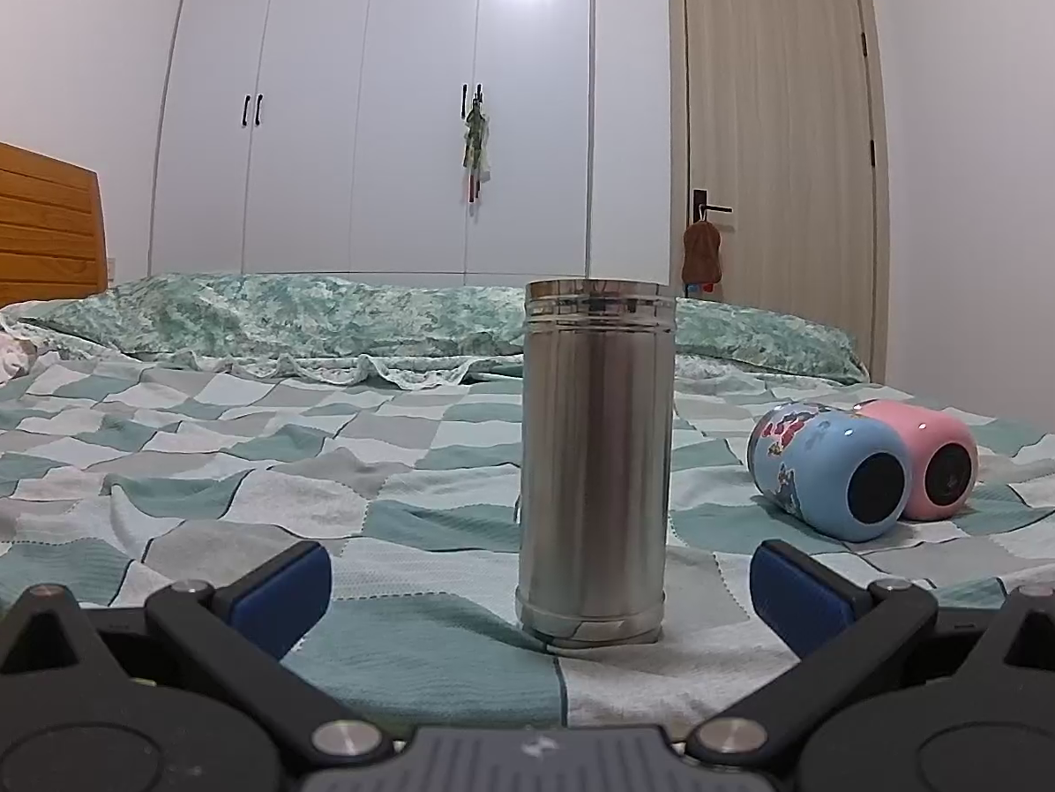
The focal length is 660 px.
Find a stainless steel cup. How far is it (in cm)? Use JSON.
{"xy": [596, 429], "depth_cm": 25.1}
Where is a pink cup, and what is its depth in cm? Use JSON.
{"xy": [939, 441], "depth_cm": 40.3}
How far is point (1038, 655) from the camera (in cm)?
6.9
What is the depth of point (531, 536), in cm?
26.3
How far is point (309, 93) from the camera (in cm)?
224.1
